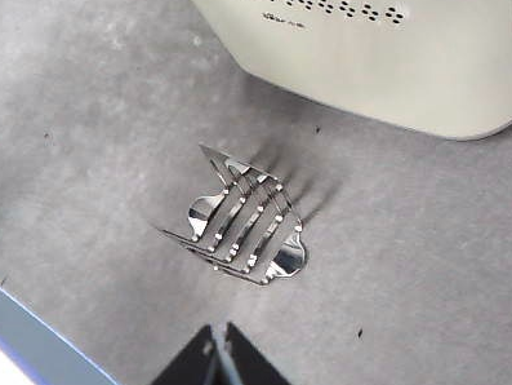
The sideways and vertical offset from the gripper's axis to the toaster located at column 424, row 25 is 10.2 cm right and 6.0 cm up.
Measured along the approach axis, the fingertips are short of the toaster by 20.4 cm.
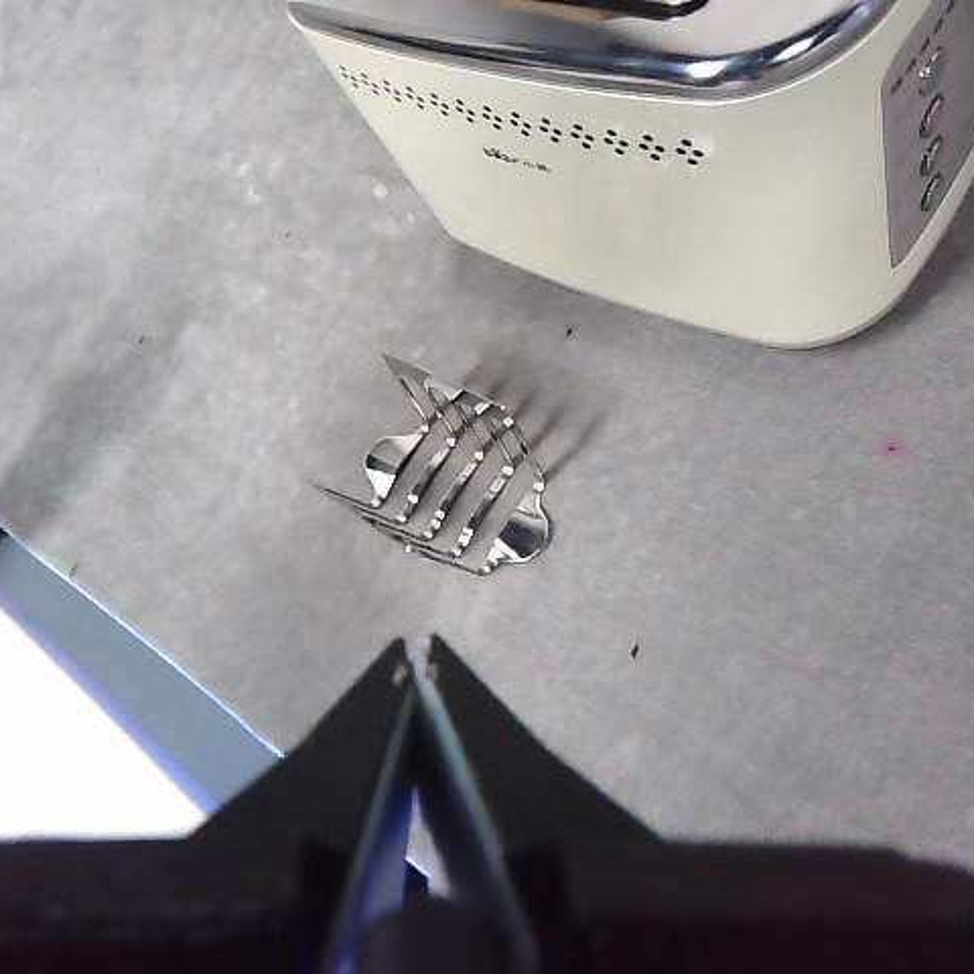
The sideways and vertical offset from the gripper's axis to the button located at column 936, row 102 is 17.1 cm right and 8.0 cm up.
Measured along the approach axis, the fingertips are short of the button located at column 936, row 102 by 22.4 cm.
